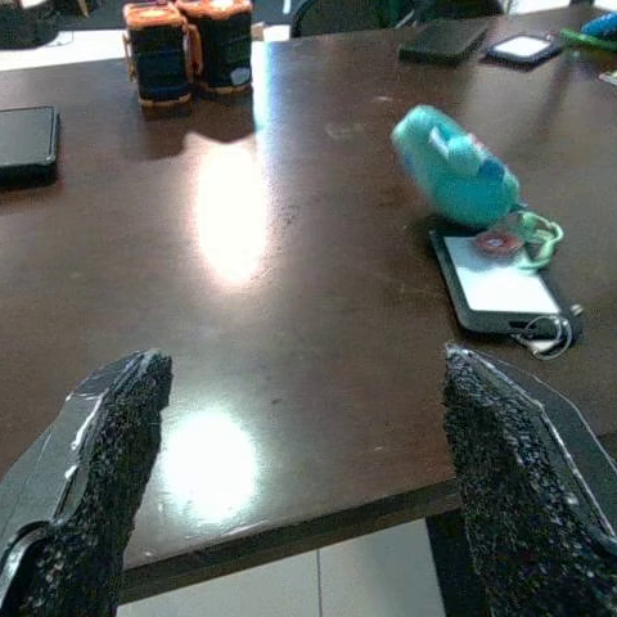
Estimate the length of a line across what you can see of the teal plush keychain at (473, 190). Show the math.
Actual size ≈ 12.5 cm
Edges: (400, 124), (549, 259)
Size in pixels = √((549 − 400)² + (259 − 124)²) = 201 px
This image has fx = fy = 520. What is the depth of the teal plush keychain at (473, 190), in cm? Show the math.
Depth = focal length × actual size / size in pixels = 520 × 12.5 / 201 = 32.3 cm
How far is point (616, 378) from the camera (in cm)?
24.5
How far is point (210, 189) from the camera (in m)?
0.413
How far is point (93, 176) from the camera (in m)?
0.434
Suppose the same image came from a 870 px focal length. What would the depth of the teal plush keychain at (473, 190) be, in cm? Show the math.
Depth = focal length × actual size / size in pixels = 870 × 12.5 / 201 = 54.1 cm
